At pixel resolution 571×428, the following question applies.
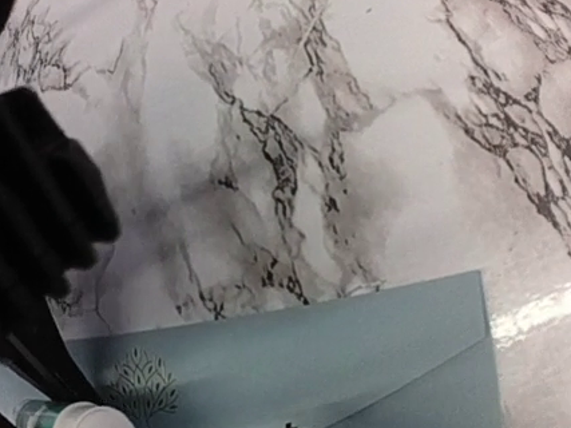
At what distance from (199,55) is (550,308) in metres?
0.147

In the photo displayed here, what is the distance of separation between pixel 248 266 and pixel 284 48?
76 mm

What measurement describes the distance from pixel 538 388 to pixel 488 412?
0.048ft

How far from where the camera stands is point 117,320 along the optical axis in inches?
6.07

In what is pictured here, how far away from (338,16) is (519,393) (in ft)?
0.430

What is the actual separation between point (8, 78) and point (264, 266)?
7.58 inches

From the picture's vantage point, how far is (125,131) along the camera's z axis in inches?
6.80

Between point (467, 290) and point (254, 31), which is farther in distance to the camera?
point (254, 31)

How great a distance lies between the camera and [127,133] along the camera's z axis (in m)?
0.172

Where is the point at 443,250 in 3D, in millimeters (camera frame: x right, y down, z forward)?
(43, 10, 121)

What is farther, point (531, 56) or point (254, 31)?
point (254, 31)

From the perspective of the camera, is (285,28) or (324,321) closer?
(324,321)

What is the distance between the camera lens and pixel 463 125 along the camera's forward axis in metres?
0.127

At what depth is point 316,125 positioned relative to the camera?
0.144m

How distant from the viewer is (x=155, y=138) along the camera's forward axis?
0.545 ft

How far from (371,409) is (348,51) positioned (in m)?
0.111

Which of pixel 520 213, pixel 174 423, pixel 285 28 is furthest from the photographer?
pixel 285 28

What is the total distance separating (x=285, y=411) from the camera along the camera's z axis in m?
0.125

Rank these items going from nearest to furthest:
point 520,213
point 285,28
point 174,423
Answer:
point 520,213 < point 174,423 < point 285,28

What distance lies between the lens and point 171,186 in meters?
0.158

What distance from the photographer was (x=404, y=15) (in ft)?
0.465

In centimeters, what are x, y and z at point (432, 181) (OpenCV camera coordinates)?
(4.2, -0.9, 12.7)

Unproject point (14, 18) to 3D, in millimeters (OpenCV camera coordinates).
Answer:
(-167, -124, 236)
